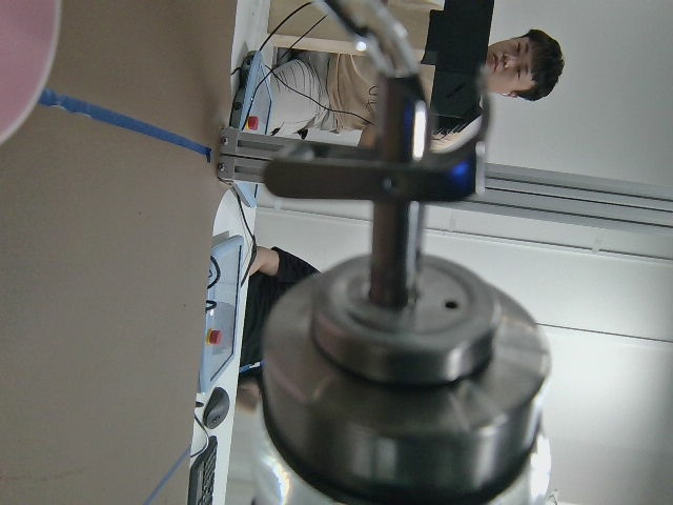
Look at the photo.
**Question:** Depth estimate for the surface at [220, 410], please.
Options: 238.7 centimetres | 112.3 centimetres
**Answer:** 112.3 centimetres

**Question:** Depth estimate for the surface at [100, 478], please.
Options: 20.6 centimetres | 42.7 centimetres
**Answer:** 42.7 centimetres

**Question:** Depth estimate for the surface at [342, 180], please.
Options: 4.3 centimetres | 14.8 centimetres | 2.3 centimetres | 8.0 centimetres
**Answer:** 14.8 centimetres

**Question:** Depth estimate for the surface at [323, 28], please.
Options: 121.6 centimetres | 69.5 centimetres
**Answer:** 121.6 centimetres

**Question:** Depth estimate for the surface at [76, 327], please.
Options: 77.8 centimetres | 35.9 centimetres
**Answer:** 35.9 centimetres

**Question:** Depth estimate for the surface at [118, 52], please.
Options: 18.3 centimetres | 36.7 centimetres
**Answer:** 36.7 centimetres

